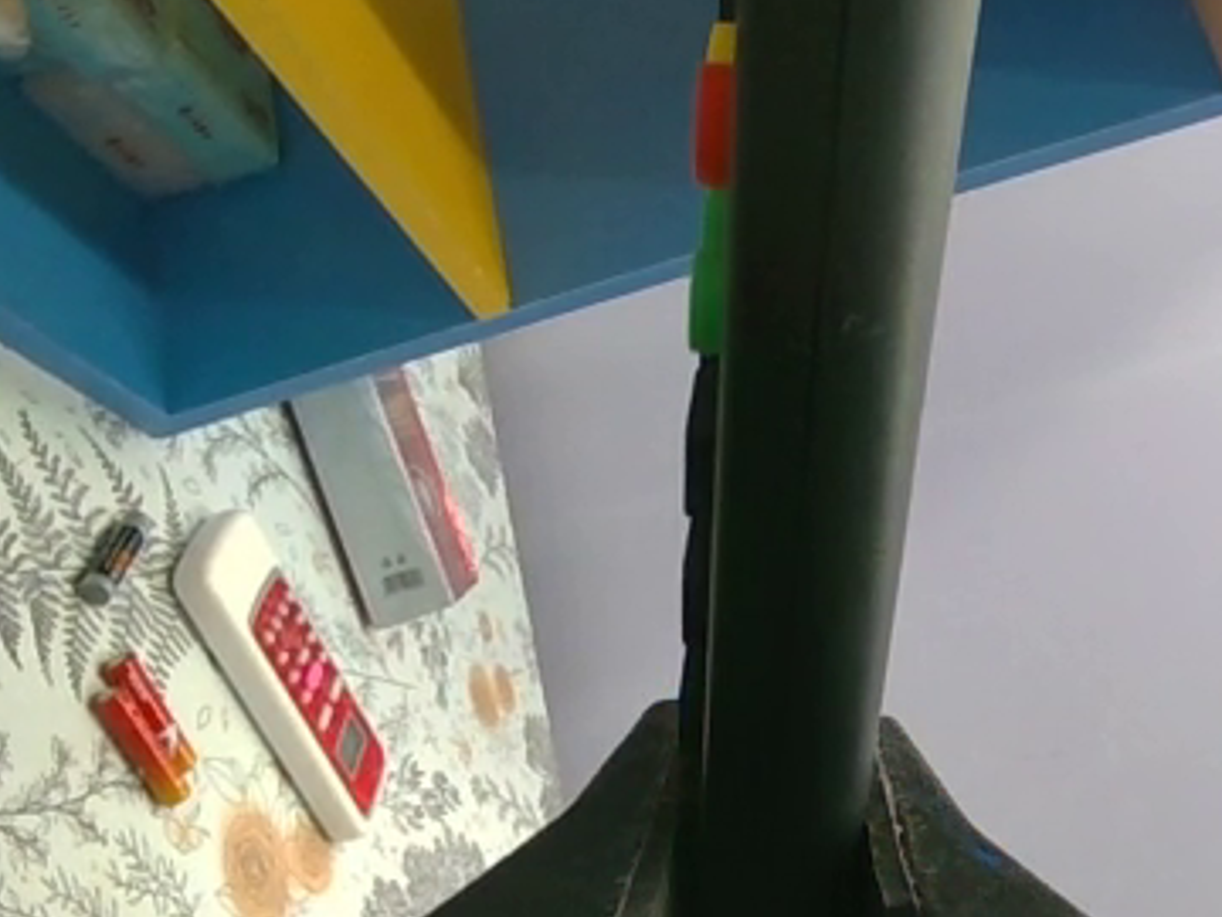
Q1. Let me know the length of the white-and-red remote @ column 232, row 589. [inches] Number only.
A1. 5.2

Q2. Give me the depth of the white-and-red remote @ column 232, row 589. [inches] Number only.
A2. 18.7

